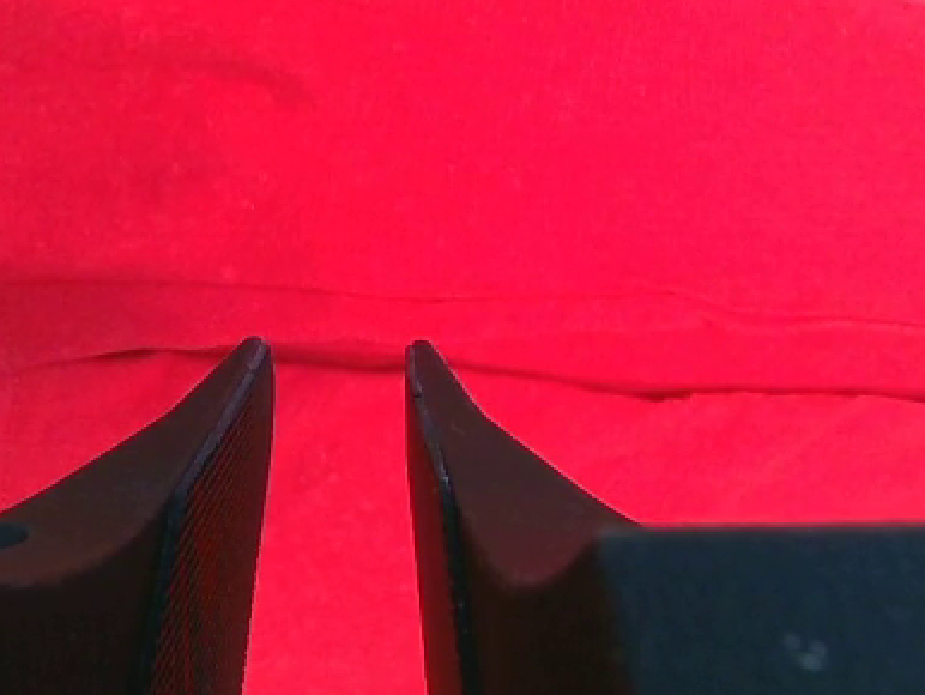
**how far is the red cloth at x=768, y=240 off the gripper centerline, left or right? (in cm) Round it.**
12cm to the right to line up with the red cloth at x=768, y=240.

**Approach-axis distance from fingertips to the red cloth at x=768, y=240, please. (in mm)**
Close to 87mm.

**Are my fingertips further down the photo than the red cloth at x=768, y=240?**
Yes.

